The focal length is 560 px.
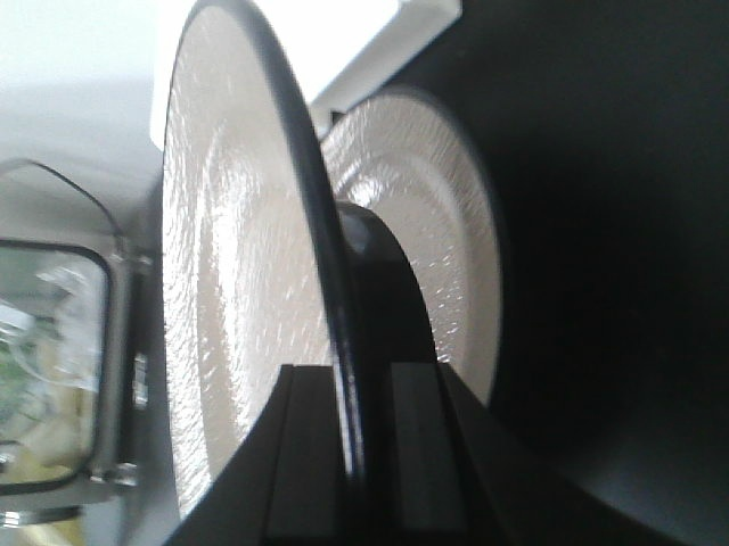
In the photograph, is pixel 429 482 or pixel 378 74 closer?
pixel 429 482

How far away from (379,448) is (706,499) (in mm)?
163

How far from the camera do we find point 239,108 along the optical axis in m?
0.17

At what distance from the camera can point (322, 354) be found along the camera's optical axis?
0.663ft

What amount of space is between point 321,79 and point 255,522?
0.33m

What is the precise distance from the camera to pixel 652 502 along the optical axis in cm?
20.9

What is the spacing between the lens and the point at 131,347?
0.95 meters

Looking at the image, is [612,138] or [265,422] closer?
[265,422]

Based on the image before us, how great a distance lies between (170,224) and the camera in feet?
0.87

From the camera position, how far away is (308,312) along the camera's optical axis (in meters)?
0.21

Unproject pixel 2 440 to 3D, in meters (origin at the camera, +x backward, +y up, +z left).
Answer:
(-0.869, -0.282, 0.556)

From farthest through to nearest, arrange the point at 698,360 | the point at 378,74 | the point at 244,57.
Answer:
1. the point at 378,74
2. the point at 698,360
3. the point at 244,57

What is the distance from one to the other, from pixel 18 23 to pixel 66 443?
24.45 inches

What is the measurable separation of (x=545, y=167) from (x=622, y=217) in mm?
50

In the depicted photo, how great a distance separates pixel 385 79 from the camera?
386 millimetres

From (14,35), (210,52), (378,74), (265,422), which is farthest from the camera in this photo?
(14,35)

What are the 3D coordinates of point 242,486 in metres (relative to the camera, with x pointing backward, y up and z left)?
(-0.077, -0.031, 0.017)

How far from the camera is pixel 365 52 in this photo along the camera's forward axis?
336 mm

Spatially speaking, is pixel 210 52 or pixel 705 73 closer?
pixel 210 52

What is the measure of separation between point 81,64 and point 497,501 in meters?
0.82

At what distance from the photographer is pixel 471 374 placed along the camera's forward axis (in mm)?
225

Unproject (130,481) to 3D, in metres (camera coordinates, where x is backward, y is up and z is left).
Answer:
(-0.889, -0.353, 0.368)
